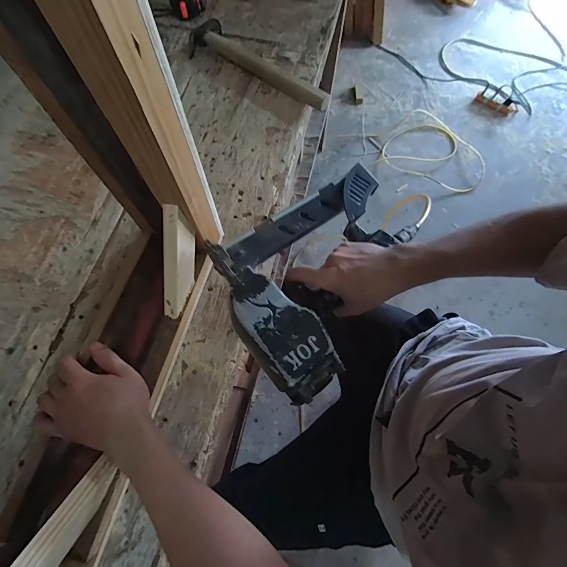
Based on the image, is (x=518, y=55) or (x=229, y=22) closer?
(x=229, y=22)

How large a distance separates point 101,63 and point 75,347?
0.363 metres

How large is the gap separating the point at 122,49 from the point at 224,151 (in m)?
0.370

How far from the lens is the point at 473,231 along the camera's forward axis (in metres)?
0.333

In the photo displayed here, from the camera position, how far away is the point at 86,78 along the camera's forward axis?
0.217 m

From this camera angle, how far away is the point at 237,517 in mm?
304

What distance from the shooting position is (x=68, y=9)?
17.6 cm

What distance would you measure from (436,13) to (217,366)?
2532 mm

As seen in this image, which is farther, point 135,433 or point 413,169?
point 413,169

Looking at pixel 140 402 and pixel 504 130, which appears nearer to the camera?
pixel 140 402

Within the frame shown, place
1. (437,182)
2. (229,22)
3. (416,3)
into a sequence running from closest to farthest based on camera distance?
1. (229,22)
2. (437,182)
3. (416,3)

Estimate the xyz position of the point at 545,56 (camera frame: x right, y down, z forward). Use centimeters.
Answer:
(156.9, -135.9, 180.6)

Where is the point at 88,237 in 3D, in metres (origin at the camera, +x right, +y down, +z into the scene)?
(-0.316, -0.074, 0.489)

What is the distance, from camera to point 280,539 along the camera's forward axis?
511mm

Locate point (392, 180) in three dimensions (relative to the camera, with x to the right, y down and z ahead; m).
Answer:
(0.522, -0.490, 1.439)

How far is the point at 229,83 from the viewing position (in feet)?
2.055

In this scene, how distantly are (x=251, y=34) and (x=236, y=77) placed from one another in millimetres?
139

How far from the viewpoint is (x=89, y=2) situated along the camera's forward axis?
6.68 inches

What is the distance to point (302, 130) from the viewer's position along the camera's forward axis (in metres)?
0.588

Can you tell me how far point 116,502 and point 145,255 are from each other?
12.08 inches

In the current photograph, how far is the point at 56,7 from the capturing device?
17.6cm

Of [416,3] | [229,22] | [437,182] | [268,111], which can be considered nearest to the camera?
[268,111]

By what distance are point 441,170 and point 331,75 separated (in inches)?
26.93
